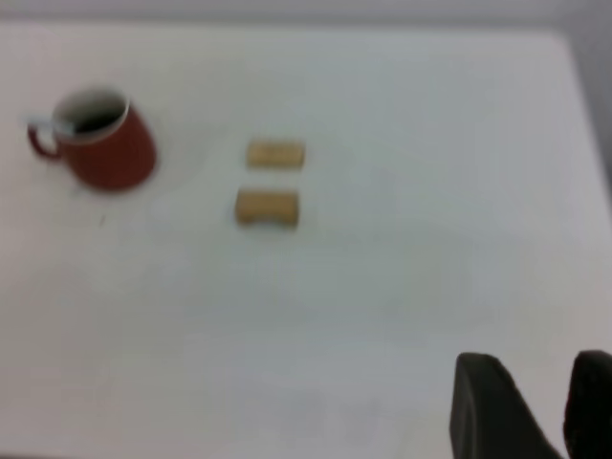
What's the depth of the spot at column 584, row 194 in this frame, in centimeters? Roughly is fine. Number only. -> 63
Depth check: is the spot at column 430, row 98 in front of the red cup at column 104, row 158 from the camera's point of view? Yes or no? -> no
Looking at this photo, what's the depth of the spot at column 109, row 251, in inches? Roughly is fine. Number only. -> 24
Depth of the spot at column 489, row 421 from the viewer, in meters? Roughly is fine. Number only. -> 0.09
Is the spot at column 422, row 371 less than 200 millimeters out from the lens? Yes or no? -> no
